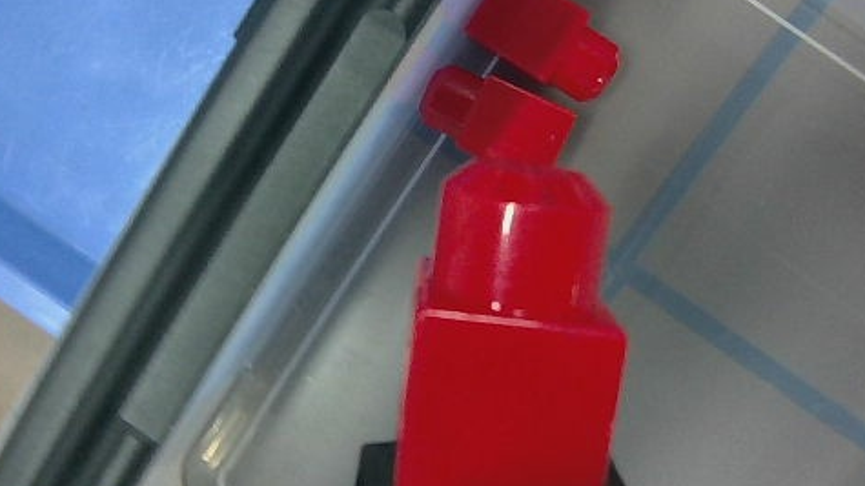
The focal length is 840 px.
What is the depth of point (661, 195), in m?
0.35
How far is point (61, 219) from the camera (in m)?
0.37
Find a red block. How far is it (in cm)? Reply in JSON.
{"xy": [518, 350], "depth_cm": 12.1}
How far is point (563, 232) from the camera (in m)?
0.12
